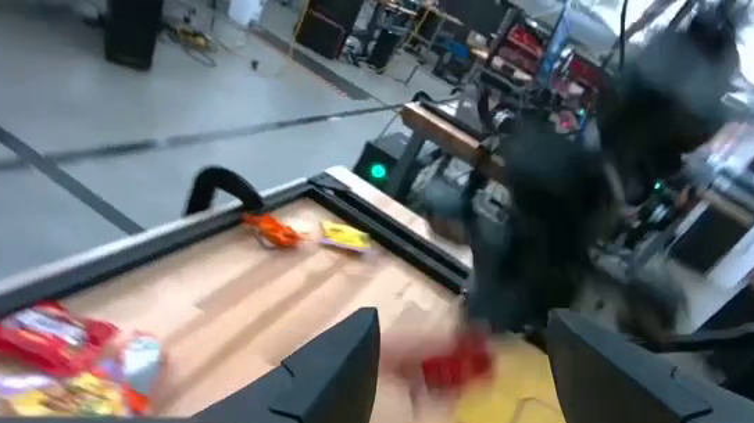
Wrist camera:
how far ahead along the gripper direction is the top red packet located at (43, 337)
About 20.6 centimeters.
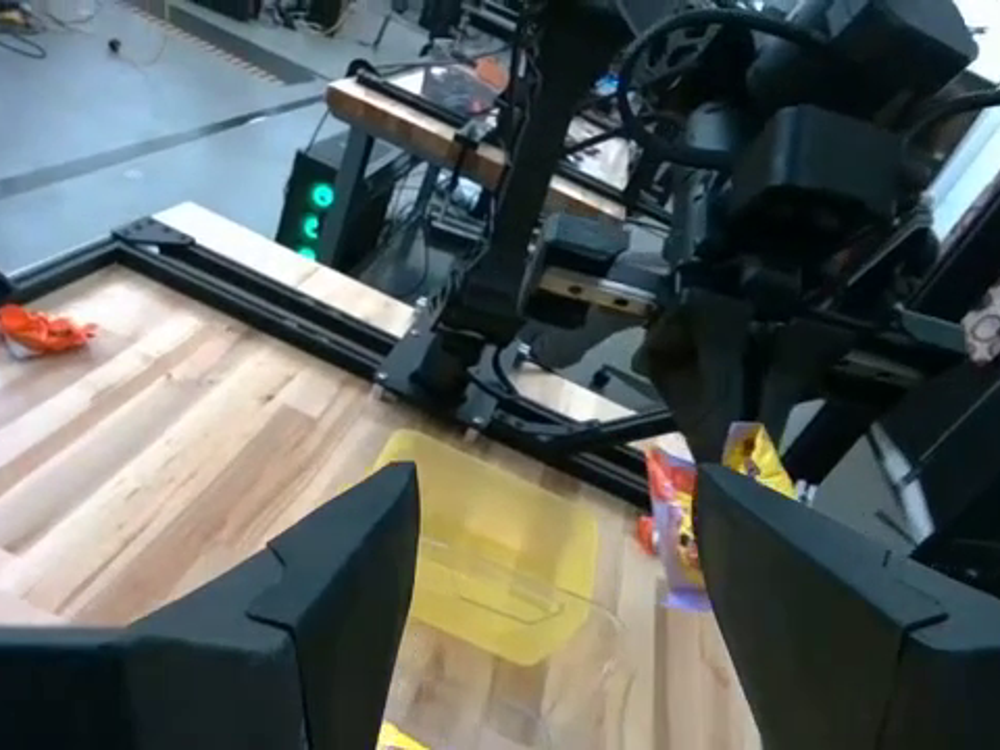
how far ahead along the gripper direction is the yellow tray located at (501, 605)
About 27.8 centimeters.
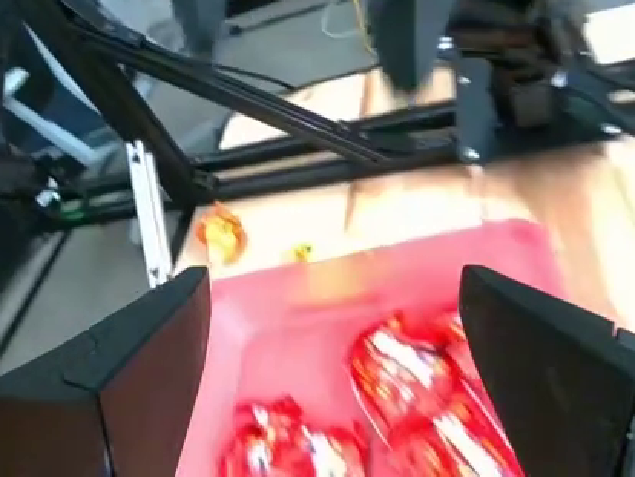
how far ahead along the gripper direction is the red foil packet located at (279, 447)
About 14.9 centimeters.
